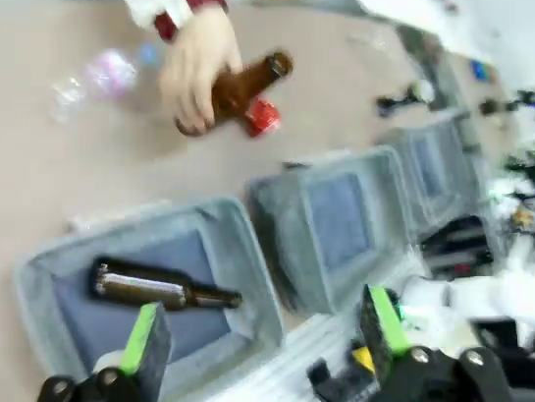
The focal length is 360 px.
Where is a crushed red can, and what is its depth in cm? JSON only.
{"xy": [264, 117], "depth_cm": 53.6}
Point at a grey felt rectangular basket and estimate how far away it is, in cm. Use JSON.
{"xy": [332, 222], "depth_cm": 63.3}
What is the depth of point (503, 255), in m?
1.63
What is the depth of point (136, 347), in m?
0.11
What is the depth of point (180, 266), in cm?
46.0
